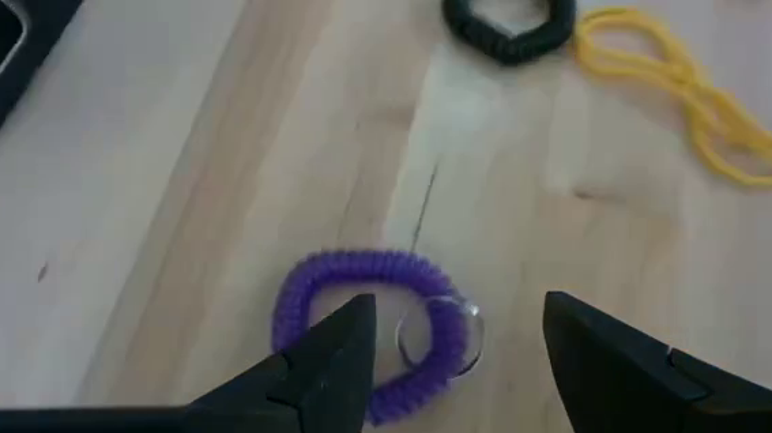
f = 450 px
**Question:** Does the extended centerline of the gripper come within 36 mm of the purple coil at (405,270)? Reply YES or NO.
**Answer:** YES.

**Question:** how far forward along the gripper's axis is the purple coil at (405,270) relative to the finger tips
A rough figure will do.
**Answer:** 0.02 m.

